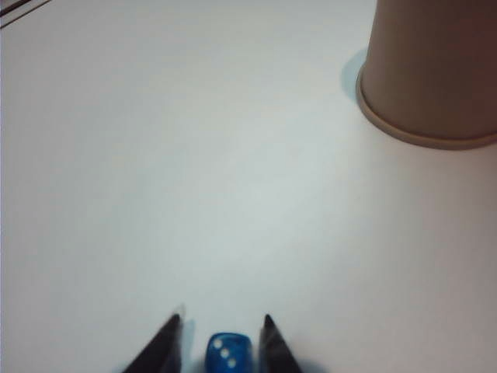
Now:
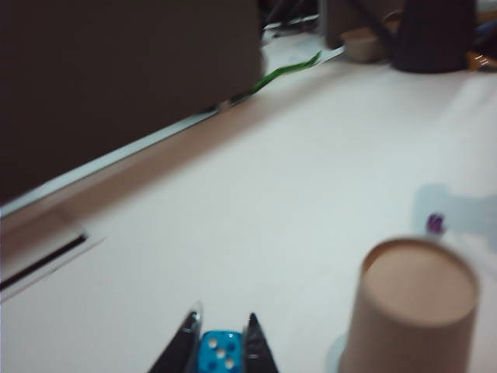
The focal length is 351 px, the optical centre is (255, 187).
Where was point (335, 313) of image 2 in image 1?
[350, 33]
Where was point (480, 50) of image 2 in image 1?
out of view
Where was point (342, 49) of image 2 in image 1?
out of view
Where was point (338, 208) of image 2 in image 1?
out of view
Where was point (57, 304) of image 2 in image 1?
[3, 59]
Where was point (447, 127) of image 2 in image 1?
out of view
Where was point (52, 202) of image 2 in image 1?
out of view
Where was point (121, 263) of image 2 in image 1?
[76, 15]
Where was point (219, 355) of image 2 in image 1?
moved
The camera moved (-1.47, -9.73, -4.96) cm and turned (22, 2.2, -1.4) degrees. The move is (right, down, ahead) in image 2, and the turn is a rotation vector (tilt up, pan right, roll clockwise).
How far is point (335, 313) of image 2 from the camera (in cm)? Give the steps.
Match in image 1: (350, 33)
Lens distortion: small
Corrected for the turn = (350, 33) rotated by (-22, -2.2, 1.4) degrees = (330, 179)
Parallax in y = 179 - 313 = -134 px
Pixels from centre = 179 - 187 = -8 px
Depth = (focal length × move down - pixels from centre × move ahead) / parallax = (351 × (-9.73) - (-8) × (-4.96)) / (-134) = (-3415.23 - 39.68) / (-134) = -3454.91 / (-134) = 25.8 cm
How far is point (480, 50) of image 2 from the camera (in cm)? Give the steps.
Match in image 1: out of view, so can't triangulate
Depth by eye ≈ 63.4 cm
